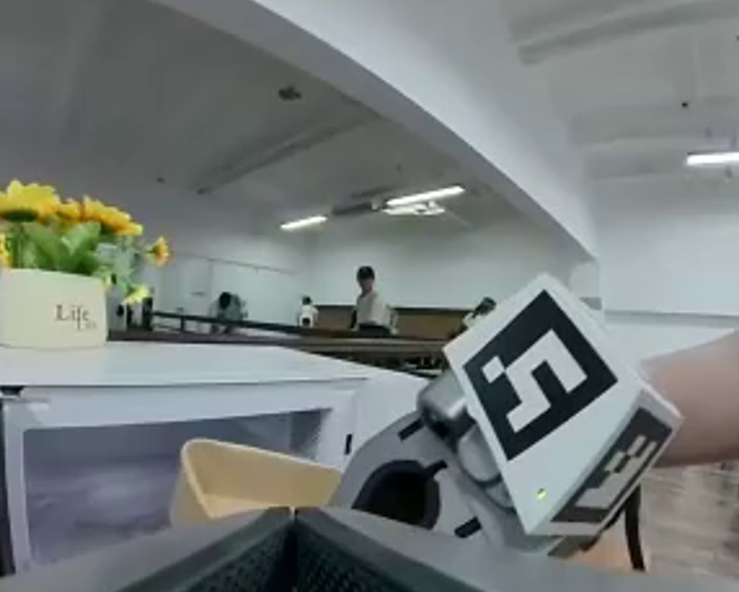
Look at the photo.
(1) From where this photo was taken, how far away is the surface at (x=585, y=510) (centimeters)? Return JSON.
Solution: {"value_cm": 13.0}
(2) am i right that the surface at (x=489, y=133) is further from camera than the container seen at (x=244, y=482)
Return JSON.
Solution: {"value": true}
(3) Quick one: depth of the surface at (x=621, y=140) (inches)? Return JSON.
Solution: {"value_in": 157.9}
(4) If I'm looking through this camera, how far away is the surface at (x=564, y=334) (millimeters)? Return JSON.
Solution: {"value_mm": 145}
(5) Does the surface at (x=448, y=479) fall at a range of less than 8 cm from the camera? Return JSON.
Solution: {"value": false}
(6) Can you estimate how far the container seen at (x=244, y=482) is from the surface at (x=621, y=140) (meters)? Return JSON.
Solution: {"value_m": 5.132}
